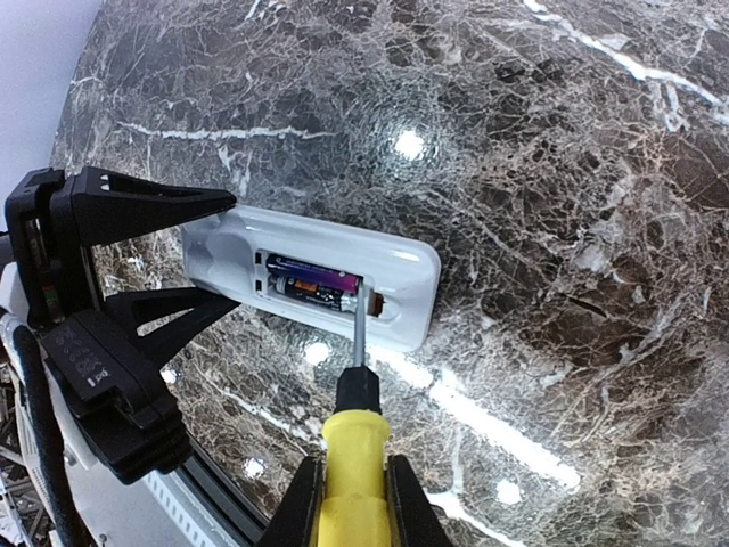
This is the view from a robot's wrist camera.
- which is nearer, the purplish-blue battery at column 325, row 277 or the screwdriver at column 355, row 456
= screwdriver
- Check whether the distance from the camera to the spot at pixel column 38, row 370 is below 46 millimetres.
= no
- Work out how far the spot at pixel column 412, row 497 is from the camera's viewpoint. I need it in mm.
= 71
